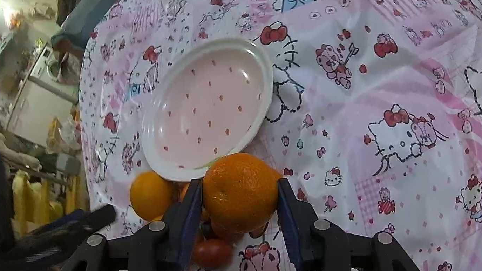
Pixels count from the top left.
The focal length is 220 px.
1. To hold on to the part of the pink patterned cloth at x=391, y=27 with a single half-width crop, which side should I cut away, right or left?
left
2. Which way, right or left, should the robot turn its wrist to bring the pink patterned cloth at x=391, y=27 to the middle of the picture?
right
